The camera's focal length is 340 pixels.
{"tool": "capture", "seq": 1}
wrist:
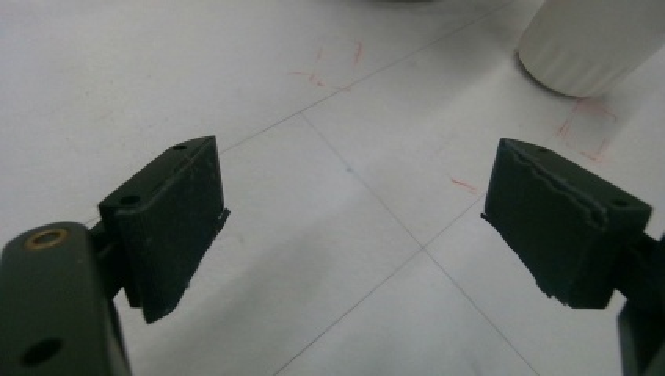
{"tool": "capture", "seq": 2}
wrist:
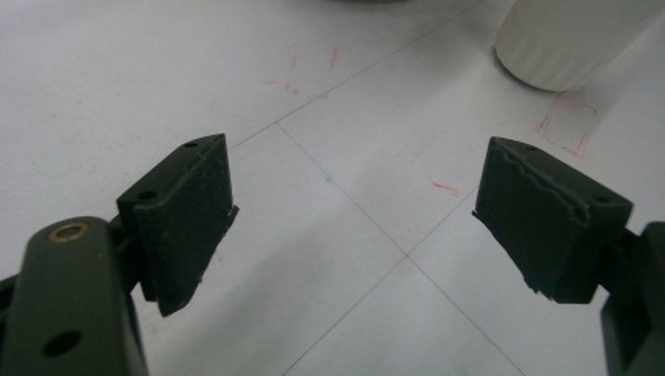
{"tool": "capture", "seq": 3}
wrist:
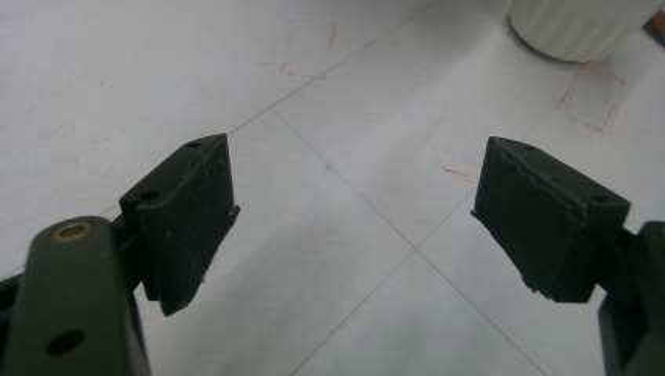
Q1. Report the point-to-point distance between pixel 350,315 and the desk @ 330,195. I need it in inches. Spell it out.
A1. Two inches.

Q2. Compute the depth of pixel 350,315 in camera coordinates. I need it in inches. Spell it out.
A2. Five inches.

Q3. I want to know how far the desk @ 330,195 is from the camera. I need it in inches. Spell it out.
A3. Six inches.

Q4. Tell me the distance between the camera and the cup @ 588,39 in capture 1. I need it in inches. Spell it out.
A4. Seven inches.

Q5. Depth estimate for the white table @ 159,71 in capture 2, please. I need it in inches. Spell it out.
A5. Seven inches.

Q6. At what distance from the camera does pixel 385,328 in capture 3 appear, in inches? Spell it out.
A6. Five inches.

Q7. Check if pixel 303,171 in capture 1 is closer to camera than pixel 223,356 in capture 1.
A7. No.

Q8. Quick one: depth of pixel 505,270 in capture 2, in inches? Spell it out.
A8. Six inches.

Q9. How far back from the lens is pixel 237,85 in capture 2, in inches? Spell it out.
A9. Seven inches.

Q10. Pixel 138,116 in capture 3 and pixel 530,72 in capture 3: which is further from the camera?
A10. Pixel 530,72 in capture 3.

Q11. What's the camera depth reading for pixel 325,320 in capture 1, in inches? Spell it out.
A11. Five inches.

